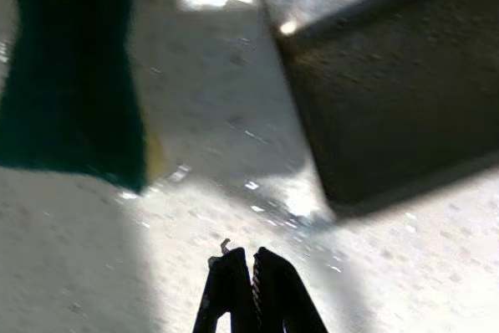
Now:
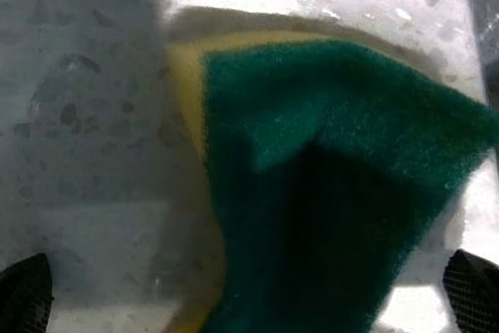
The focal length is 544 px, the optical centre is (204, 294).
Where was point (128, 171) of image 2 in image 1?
out of view
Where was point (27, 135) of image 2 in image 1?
out of view
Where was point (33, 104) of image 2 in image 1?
out of view
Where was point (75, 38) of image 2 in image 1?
out of view
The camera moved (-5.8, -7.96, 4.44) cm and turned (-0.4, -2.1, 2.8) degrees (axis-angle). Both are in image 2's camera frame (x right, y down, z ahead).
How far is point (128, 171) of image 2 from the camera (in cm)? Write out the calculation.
Match in image 1: out of view, so can't triangulate
Depth by eye ~ 12.8 cm
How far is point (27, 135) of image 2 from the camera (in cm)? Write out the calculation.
Match in image 1: out of view, so can't triangulate
Depth by eye ~ 12.0 cm
